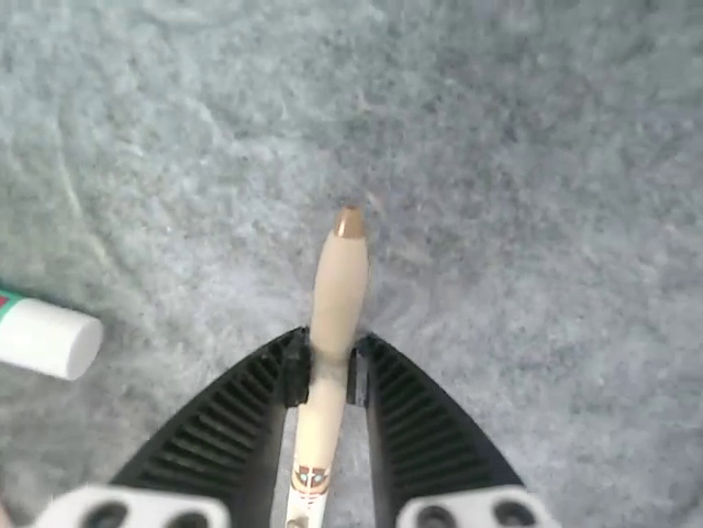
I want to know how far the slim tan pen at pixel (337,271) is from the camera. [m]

0.119 meters.

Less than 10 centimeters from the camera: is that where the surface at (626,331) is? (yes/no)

No

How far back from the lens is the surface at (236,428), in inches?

Approximately 3.8 inches.

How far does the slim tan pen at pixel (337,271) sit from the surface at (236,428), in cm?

approx 4.2 centimeters

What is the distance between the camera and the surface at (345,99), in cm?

Maybe 13.6 centimeters.

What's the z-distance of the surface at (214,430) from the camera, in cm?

I'd estimate 9.6 centimeters.

